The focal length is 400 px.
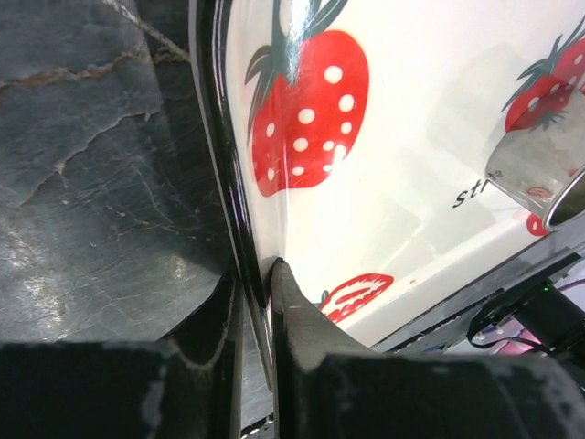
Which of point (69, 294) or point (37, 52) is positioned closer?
point (37, 52)

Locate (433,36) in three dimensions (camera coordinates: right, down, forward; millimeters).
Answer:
(42, -55, 123)

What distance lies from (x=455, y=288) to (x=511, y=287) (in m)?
0.20

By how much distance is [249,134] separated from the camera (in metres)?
0.11

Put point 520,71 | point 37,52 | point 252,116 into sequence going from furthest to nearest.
1. point 520,71
2. point 252,116
3. point 37,52

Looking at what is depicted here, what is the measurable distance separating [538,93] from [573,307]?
42.7 cm

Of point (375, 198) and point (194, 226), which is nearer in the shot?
point (194, 226)

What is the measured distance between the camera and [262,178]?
122 mm

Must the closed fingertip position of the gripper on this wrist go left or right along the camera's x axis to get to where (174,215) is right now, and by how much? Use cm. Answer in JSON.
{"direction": "left", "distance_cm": 2.1}

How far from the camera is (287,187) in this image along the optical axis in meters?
0.13

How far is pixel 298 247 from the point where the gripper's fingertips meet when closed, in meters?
0.02

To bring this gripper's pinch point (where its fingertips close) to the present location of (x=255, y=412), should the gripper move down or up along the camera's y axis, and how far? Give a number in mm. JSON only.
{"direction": "down", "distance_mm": 17}

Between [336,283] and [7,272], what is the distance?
0.483 feet

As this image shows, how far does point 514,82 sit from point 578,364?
1.430 ft

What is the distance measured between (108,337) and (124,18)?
10.7 centimetres

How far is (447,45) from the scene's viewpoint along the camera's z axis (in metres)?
0.13

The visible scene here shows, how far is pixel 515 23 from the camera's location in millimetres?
139

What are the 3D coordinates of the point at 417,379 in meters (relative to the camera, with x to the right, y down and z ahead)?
(0.010, 0.013, 0.033)

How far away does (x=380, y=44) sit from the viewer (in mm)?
113

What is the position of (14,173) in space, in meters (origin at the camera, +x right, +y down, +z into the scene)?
(-0.059, -0.010, 0.079)

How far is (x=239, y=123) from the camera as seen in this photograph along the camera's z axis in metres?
0.10

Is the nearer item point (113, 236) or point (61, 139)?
point (61, 139)

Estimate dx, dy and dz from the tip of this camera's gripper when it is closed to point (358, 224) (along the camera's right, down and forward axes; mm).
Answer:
(42, -17, 30)

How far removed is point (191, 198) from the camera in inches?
4.43

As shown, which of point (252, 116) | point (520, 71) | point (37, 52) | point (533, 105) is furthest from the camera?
point (533, 105)

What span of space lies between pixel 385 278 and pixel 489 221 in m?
0.09

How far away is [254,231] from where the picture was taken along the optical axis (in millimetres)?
134
